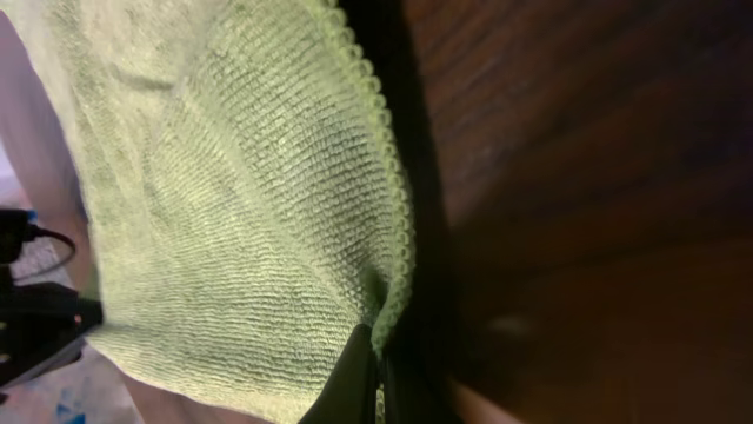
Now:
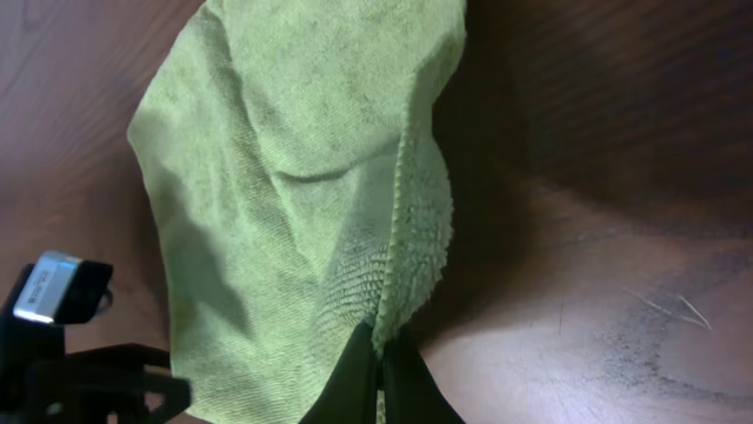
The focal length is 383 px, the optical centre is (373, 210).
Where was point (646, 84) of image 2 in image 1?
out of view
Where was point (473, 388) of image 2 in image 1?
out of view
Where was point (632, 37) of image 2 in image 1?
out of view
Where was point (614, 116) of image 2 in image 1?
out of view
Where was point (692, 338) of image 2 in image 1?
out of view
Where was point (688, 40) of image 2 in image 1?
out of view
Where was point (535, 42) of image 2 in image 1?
out of view
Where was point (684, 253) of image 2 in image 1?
out of view
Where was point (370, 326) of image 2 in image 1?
on the gripper
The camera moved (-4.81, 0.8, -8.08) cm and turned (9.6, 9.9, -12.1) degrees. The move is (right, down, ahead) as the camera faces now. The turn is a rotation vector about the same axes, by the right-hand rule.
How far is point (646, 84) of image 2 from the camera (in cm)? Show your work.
In image 1: out of view, so can't triangulate
Depth by eye ≈ 11.8 cm
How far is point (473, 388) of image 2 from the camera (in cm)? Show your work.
In image 1: out of view, so can't triangulate
Depth by eye ≈ 16.1 cm
